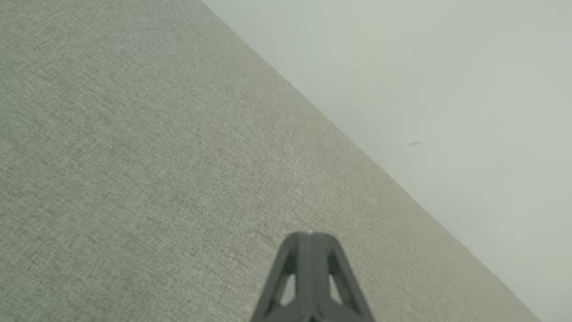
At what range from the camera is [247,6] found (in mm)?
628

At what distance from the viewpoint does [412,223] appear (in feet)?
1.499

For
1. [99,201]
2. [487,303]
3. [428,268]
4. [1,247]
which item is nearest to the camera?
[1,247]

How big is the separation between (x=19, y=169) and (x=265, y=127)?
0.193 meters

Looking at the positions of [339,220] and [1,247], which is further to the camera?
[339,220]

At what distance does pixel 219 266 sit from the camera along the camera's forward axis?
0.725ft

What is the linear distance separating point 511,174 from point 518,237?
12.7 centimetres

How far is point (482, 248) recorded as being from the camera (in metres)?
0.755

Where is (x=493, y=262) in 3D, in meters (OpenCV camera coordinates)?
(0.370, 0.179, 0.771)

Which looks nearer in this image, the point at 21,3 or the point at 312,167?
the point at 21,3

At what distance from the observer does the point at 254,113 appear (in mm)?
355

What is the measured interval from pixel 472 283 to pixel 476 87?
29.8 centimetres

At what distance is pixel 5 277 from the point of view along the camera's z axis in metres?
0.154

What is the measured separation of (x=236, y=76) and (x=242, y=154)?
0.101 meters

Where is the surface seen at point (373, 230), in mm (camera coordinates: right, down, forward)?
(73, 57, 368)

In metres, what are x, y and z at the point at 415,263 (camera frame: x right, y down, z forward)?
(0.116, 0.091, 0.389)

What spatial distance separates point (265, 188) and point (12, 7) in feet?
0.548

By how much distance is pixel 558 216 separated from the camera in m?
0.720

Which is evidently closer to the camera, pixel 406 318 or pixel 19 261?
pixel 19 261

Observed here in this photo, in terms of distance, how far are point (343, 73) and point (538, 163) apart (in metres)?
0.330

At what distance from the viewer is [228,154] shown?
0.287m

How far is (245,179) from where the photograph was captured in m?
0.282

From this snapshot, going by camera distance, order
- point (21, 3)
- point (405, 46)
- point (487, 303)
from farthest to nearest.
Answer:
point (405, 46) > point (487, 303) > point (21, 3)
